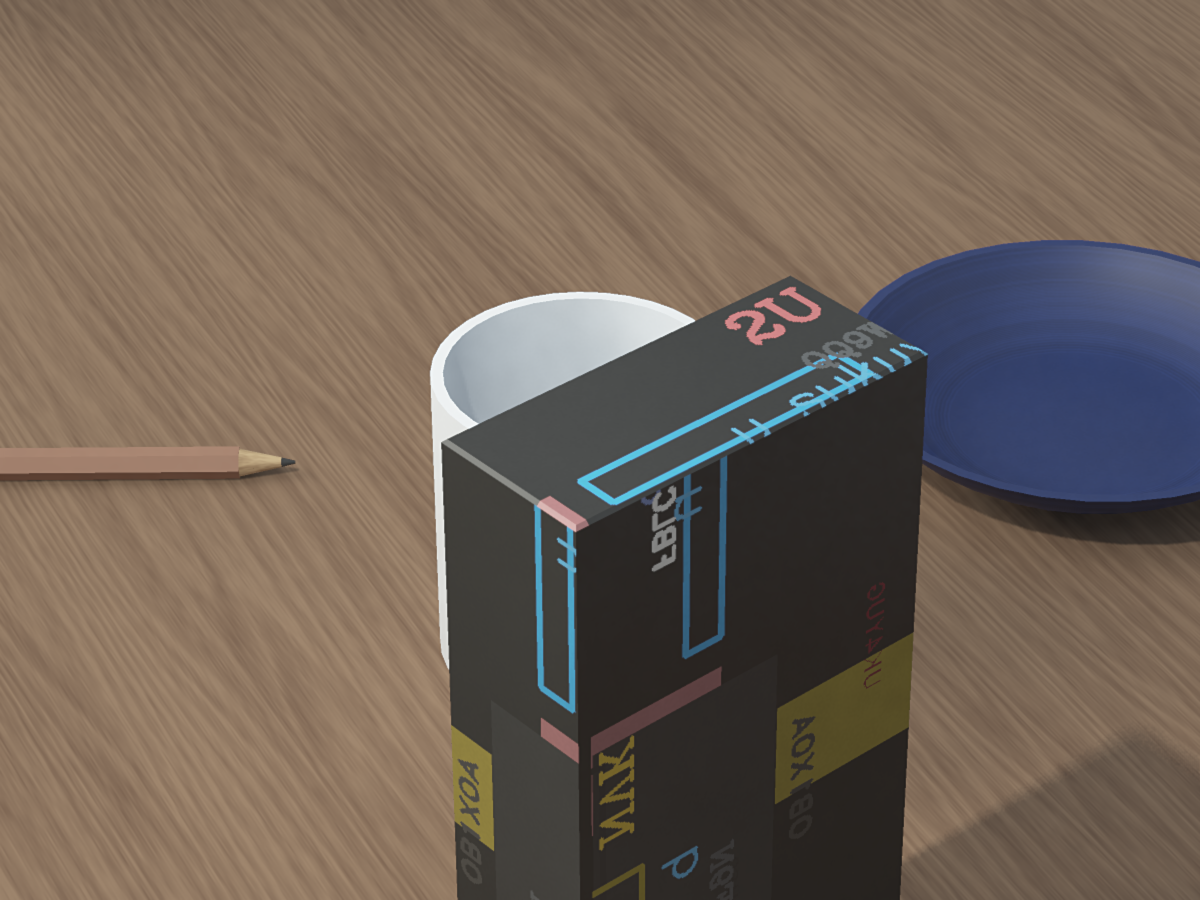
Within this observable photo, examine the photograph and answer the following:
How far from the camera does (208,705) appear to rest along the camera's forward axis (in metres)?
0.929

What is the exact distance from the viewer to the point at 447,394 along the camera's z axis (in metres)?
0.899

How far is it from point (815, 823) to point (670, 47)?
0.484 m

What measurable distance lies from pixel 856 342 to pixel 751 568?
50mm

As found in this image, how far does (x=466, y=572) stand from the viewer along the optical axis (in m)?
0.721

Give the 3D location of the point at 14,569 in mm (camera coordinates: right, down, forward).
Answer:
(-153, 31, 977)

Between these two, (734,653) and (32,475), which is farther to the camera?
(32,475)

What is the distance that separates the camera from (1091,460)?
100.9 centimetres

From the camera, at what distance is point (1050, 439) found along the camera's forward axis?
1018 mm

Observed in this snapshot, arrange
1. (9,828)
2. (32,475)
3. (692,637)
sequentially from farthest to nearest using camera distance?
1. (32,475)
2. (9,828)
3. (692,637)

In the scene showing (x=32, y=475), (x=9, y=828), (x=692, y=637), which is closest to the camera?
(x=692, y=637)

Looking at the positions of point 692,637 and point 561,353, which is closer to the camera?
point 692,637

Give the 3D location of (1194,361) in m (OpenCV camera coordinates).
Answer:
(0.166, -0.025, 1.045)

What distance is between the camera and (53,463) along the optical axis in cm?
100.6

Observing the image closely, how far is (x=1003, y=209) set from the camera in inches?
44.39

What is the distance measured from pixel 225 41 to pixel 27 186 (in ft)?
0.352

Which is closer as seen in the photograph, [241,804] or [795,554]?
[795,554]

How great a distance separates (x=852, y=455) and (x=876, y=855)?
109 millimetres

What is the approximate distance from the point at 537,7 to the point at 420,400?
0.238 metres

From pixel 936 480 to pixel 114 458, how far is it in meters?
0.221

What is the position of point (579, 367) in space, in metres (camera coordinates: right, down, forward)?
(-0.005, -0.021, 0.946)

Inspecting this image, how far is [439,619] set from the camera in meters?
0.948

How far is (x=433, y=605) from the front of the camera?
963 mm
